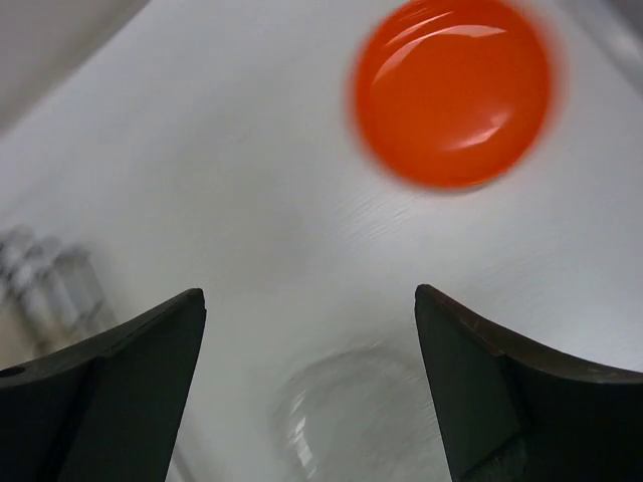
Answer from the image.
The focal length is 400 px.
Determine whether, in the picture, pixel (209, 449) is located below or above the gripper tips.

below

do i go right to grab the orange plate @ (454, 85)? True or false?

true

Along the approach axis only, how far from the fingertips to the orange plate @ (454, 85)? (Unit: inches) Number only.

8.1

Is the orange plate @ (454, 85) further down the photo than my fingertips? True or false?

false

